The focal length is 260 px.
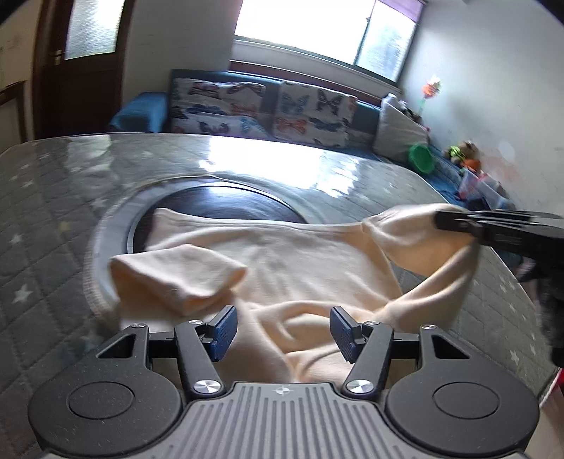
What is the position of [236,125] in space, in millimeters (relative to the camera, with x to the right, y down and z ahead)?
(-287, -753, 1478)

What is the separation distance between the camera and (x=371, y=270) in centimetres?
30.3

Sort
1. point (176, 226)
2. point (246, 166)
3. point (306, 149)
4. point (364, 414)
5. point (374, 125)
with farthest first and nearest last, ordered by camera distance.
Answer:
point (374, 125)
point (306, 149)
point (246, 166)
point (176, 226)
point (364, 414)

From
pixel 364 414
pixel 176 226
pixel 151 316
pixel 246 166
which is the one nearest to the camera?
pixel 364 414

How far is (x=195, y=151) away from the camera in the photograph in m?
0.47

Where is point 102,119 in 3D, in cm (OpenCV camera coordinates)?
(-142.2, -100.3, 151.1)

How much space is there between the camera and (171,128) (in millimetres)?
1337

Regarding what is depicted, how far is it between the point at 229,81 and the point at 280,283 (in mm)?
1740

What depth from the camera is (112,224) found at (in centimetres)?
27.2

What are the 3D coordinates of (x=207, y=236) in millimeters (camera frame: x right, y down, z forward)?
(-85, -13, 286)

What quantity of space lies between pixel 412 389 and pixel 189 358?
67 millimetres

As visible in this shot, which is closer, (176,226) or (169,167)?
(176,226)

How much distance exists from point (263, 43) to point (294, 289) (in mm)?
2606

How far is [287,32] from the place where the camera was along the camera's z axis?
76.80 inches

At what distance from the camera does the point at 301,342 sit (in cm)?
20.1

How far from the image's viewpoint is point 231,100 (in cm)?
148.0

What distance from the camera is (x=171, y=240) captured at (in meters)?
0.27

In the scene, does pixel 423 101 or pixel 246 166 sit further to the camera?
pixel 423 101

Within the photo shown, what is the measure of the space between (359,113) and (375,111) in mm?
174

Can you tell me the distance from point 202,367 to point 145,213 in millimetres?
289

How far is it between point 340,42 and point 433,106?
1.20 metres

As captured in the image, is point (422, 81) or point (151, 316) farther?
point (422, 81)

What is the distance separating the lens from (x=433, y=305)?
183 millimetres
